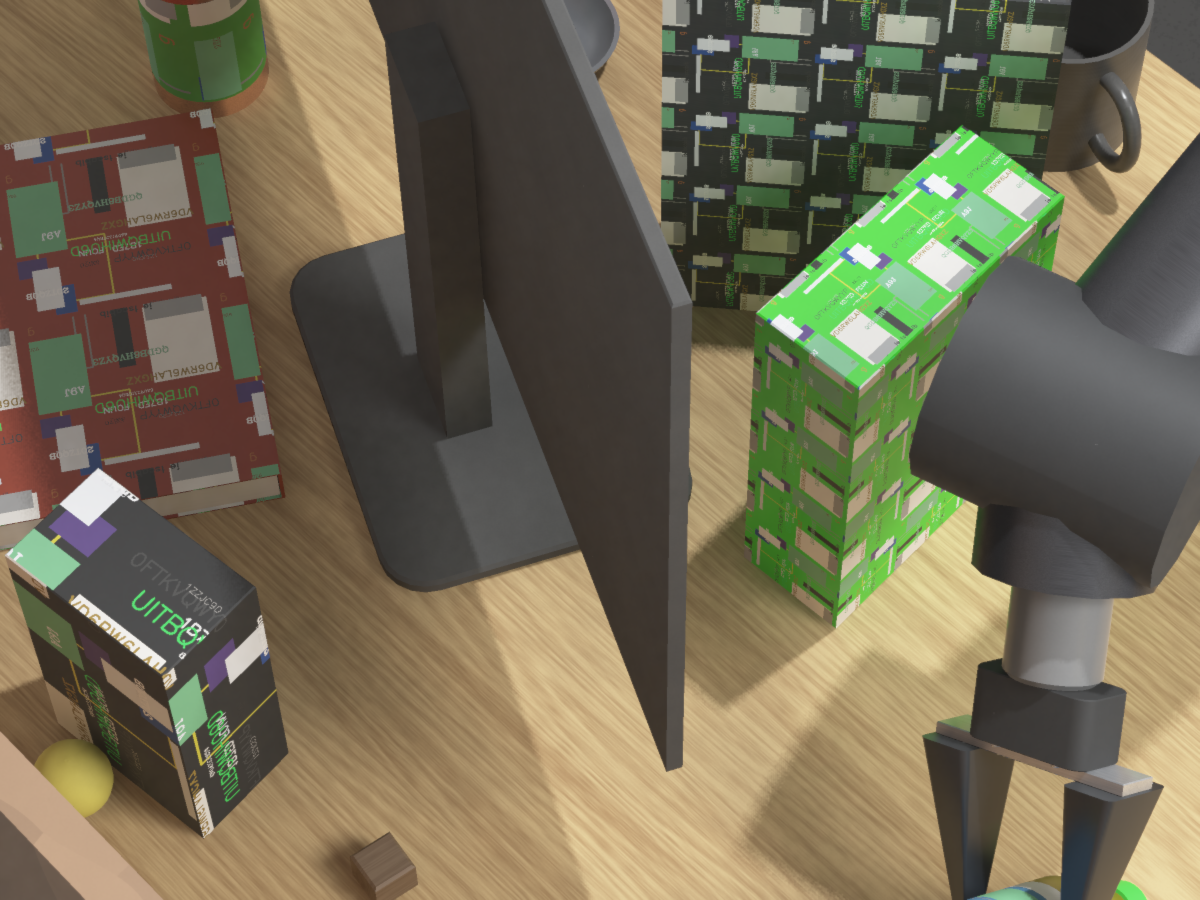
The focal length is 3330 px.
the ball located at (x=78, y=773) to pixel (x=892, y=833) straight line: 0.40 metres
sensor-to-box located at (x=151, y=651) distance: 1.51 metres
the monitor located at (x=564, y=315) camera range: 1.45 metres
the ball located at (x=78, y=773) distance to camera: 1.62 metres
